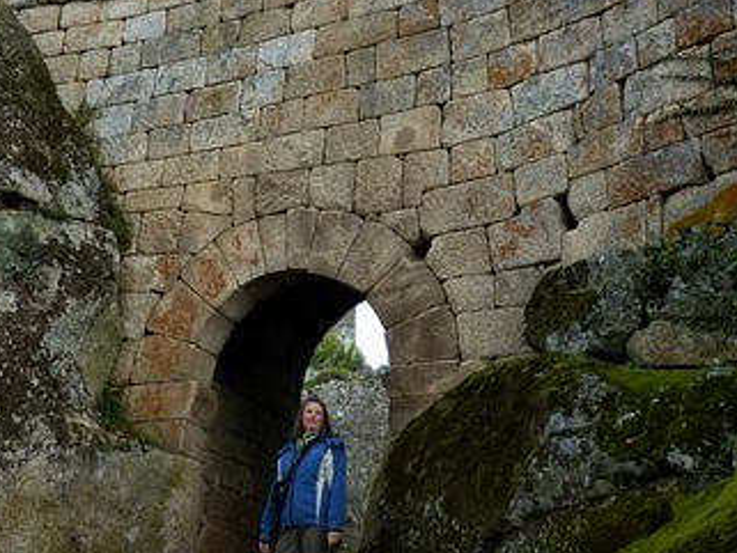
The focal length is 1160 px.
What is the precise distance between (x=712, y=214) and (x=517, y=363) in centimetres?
139

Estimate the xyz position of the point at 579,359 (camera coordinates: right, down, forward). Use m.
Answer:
(0.86, 0.33, 4.85)

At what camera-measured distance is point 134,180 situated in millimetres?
7680

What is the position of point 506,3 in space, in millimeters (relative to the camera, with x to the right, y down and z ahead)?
(825, -1640, 6949)

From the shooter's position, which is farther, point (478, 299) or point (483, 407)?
point (478, 299)

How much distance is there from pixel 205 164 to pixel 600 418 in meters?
3.85

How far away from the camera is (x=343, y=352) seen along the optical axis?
15.3 metres

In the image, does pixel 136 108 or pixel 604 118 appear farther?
pixel 136 108

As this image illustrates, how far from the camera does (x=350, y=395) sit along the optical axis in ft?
41.3

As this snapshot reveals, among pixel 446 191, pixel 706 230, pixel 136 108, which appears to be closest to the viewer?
pixel 706 230

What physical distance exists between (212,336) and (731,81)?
10.7 ft

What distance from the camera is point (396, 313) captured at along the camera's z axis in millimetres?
6544

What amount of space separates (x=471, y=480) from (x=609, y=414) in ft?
2.03

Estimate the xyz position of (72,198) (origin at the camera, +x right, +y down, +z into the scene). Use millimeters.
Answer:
(-1837, -483, 7092)

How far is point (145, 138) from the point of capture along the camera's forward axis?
25.5 ft

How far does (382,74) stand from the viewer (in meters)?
7.20

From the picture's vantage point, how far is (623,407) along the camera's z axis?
14.5ft

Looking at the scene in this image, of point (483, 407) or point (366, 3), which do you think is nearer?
point (483, 407)

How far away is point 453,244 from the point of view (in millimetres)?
6560

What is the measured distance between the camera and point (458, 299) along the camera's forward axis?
6.42m

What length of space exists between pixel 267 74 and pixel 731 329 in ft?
12.0

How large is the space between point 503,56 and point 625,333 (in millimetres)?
2142

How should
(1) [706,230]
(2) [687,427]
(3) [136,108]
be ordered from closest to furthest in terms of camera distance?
(2) [687,427] → (1) [706,230] → (3) [136,108]
